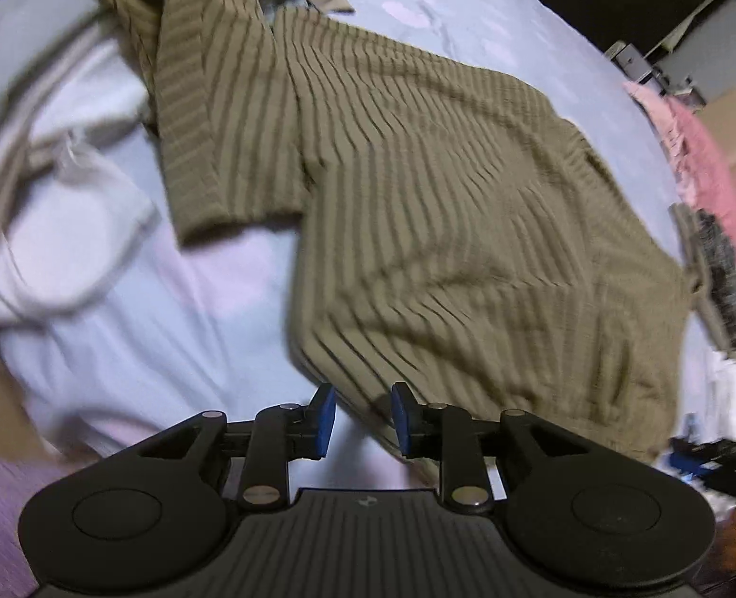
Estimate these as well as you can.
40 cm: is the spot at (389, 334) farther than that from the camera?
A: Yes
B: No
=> B
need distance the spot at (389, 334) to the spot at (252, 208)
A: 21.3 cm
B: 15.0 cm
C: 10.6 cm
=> C
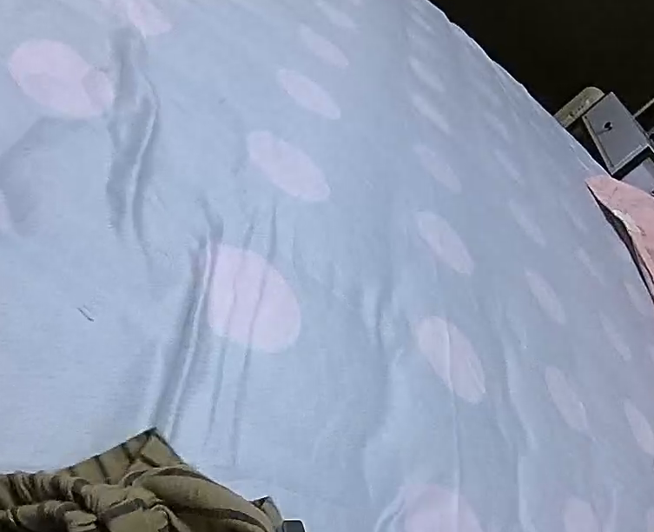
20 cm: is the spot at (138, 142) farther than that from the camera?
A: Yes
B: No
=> A
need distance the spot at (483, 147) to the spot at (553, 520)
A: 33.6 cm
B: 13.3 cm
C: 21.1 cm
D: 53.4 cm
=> D
